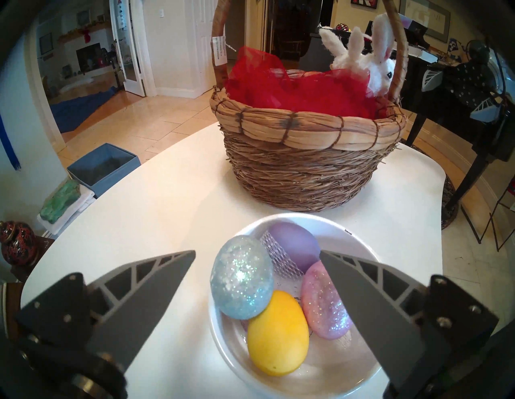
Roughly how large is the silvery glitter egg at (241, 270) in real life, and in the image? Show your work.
Real size ≈ 5.1 cm
Endpoints: (239, 235), (244, 319)
Apparent size = √((244 − 239)² + (319 − 235)²) = 84 px
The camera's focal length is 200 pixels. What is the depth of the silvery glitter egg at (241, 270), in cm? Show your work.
Depth = focal length × real size ÷ apparent size = 200 × 5.1 ÷ 84 = 12.1 cm
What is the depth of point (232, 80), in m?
0.221
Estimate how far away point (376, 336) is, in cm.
6.3
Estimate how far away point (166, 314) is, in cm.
16.2
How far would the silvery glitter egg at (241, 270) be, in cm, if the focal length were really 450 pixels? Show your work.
Depth = focal length × real size ÷ apparent size = 450 × 5.1 ÷ 84 = 27.3 cm
